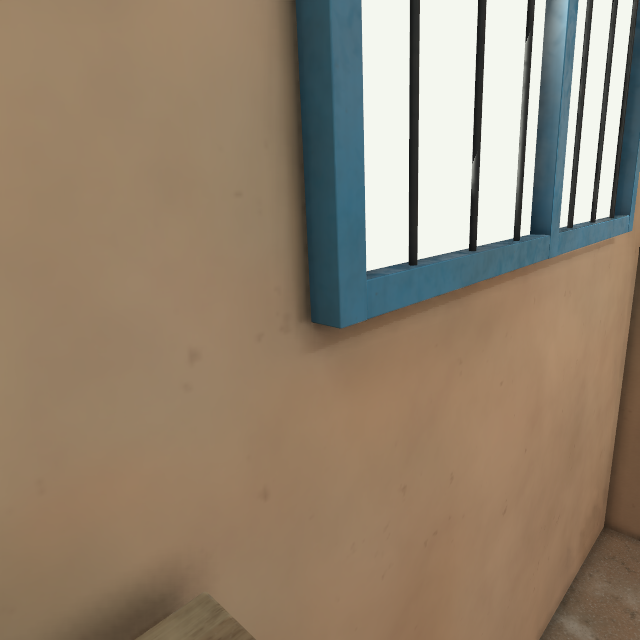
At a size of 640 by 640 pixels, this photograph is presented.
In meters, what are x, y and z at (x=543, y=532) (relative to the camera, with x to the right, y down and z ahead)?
(0.542, 0.516, 1.156)

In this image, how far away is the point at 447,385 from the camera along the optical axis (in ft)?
2.264

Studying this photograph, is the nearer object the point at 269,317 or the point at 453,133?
the point at 269,317

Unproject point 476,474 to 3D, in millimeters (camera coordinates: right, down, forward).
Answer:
(267, 264, 813)

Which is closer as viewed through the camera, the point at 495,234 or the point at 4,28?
the point at 4,28

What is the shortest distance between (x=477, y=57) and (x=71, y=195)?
0.498 meters

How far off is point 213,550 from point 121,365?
197mm

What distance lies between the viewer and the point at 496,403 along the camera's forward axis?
2.721ft

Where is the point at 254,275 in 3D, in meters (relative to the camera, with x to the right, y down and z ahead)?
(-0.056, -0.038, 0.409)

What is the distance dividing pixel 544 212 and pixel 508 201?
3.85 inches

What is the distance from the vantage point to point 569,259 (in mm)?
993

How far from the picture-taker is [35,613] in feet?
1.048

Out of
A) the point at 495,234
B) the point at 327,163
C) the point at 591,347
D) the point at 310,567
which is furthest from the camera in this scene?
the point at 591,347

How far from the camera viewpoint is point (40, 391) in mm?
301

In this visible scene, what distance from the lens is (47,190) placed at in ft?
0.942

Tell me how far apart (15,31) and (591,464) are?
1.615m

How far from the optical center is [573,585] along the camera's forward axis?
1447 mm

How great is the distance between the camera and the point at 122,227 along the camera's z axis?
0.322 metres

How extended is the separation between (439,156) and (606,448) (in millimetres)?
1370

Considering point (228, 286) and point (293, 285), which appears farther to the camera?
point (293, 285)

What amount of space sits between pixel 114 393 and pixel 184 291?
8.9cm

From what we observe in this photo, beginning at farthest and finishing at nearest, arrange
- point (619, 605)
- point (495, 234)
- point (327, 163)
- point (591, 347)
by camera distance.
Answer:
point (619, 605)
point (591, 347)
point (495, 234)
point (327, 163)

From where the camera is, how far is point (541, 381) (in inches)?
38.63
